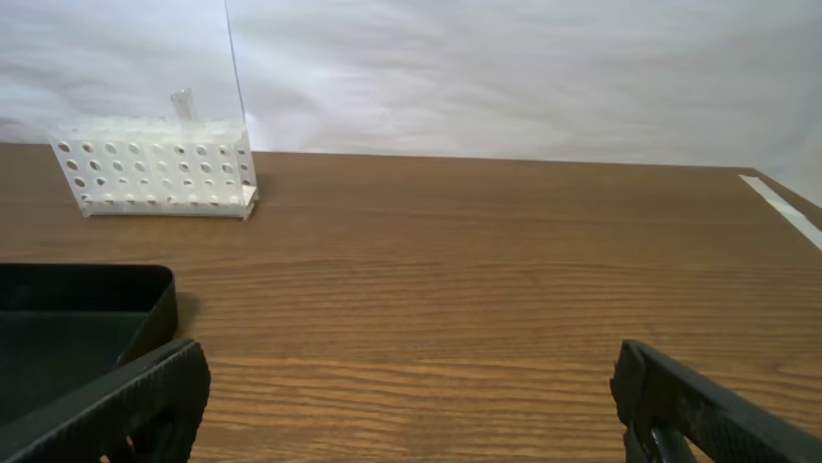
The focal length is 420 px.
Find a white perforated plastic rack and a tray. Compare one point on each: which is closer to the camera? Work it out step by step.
White perforated plastic rack: pixel (147, 166), depth ~ 43.0 cm
Tray: pixel (86, 314), depth ~ 33.2 cm
Comparison: 33.2 < 43.0
Closer: tray
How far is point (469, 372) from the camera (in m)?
0.303
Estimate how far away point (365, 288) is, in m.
0.375
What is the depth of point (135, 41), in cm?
53.8
